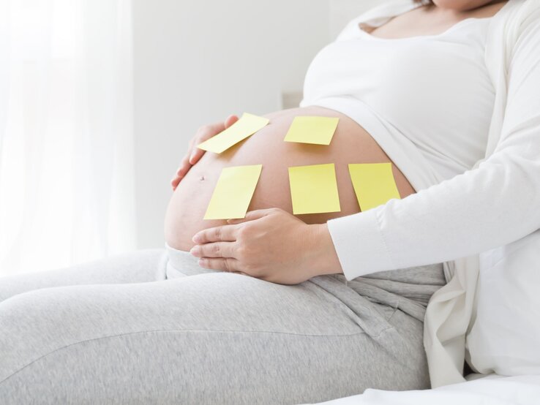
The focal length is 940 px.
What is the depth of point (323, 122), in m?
1.152
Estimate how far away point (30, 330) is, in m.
0.882
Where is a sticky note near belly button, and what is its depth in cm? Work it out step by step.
Location: (234, 133)
Edges: (199, 148), (267, 118)
Size in pixels = √((267 − 199)² + (148 − 118)²) = 74 px
Physical size ≈ 9.6 cm
Depth = focal length × physical size ÷ size in pixels = 940 × 9.6 ÷ 74 = 121.9 cm
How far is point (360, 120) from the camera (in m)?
1.152
